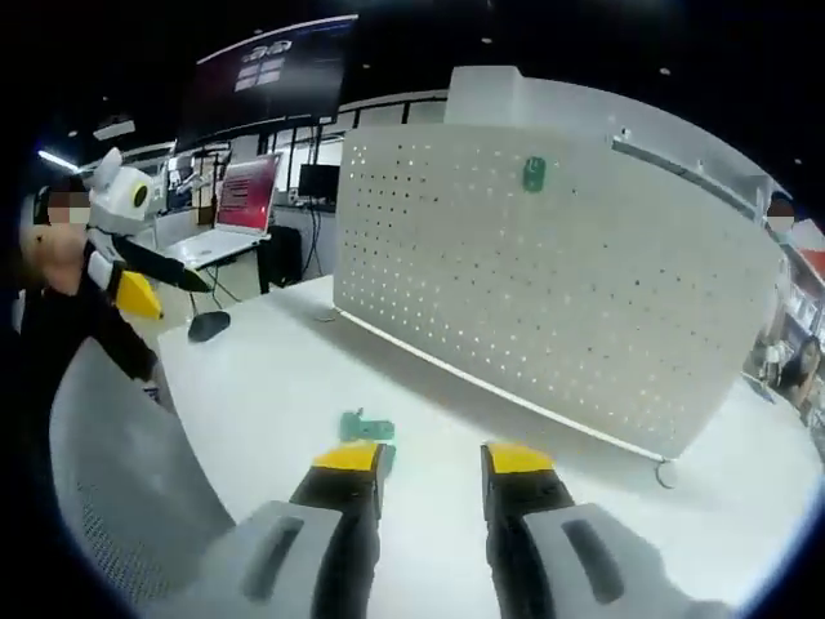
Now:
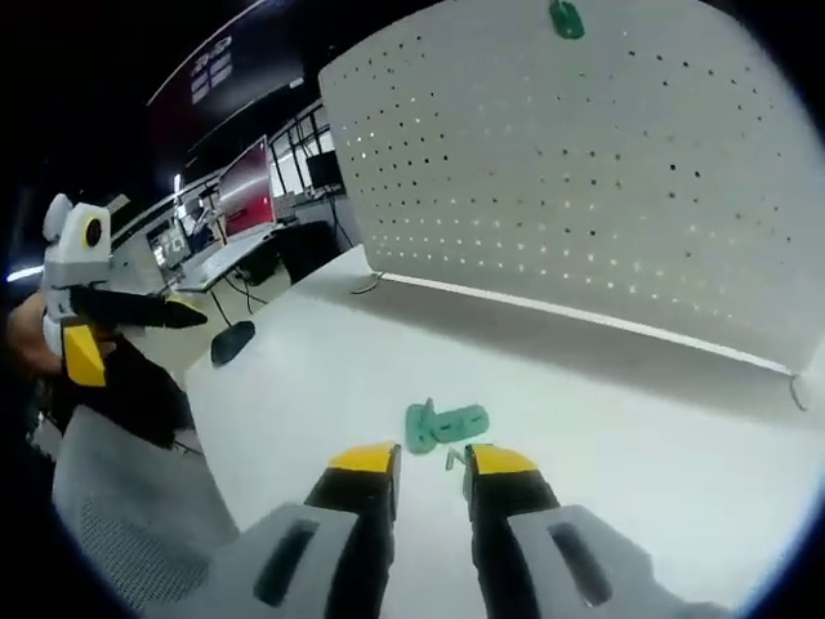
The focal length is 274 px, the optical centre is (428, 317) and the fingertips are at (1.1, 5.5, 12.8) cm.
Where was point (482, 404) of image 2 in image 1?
[392, 422]
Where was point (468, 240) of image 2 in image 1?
[413, 302]
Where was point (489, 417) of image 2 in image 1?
[394, 430]
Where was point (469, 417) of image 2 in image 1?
[383, 427]
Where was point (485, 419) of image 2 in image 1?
[392, 431]
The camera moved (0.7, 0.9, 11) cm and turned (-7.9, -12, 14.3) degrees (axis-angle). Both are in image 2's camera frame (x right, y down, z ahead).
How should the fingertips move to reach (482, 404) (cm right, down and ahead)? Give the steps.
Same point in image 1: (392, 422)
Lens distortion: too large to triangulate
Estimated depth ~ 21.8 cm
Right of the camera ~ 4.5 cm
Down from the camera ~ 7.3 cm
From the fingertips = (right, down, depth) - fingertips = (4.5, 7.3, 21.8) - (1.1, 5.5, 12.8) = (3.4, 1.8, 9.0) cm
Would closing now pinch that exact spot? no
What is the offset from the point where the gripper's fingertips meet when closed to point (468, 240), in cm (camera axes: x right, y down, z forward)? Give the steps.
Same point in image 1: (413, 302)
Lens distortion: too large to triangulate
Estimated depth ~ 31.0 cm
Right of the camera ~ 4.7 cm
Down from the camera ~ -9.0 cm
From the fingertips = (right, down, depth) - fingertips = (4.7, -9.0, 31.0) - (1.1, 5.5, 12.8) = (3.6, -14.5, 18.2) cm
Would closing now pinch that exact spot? no
